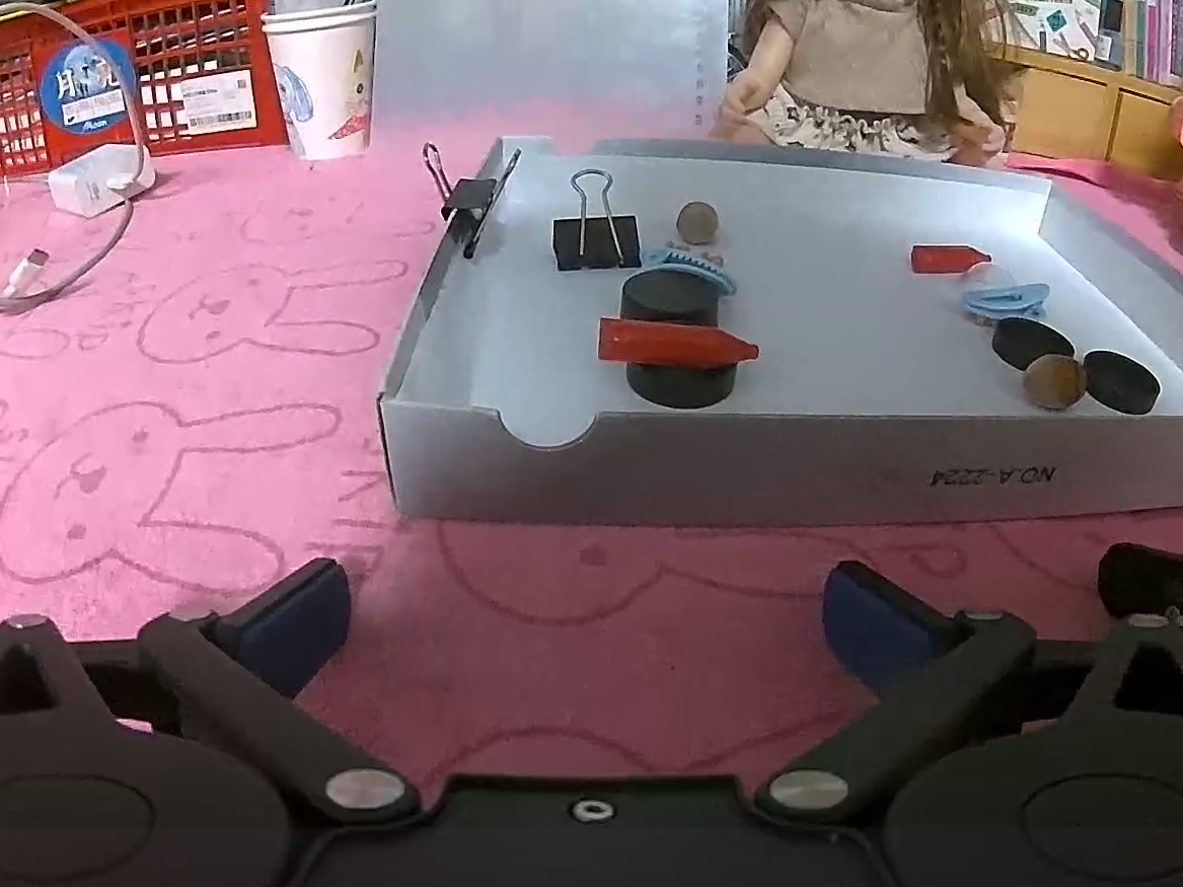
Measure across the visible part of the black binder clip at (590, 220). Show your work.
Real size ≈ 3.3 cm
Endpoints: (553, 222), (635, 218)
Size in the image = √((635 − 553)² + (222 − 218)²) = 82 px
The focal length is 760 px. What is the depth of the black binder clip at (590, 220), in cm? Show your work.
Distance from the camera = focal length × real size / size in the image = 760 × 3.3 / 82 = 30.6 cm
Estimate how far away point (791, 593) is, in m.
0.164
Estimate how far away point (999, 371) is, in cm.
24.4
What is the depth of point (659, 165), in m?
0.355
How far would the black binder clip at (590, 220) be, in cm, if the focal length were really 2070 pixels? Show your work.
Distance from the camera = focal length × real size / size in the image = 2070 × 3.3 / 82 = 83.3 cm
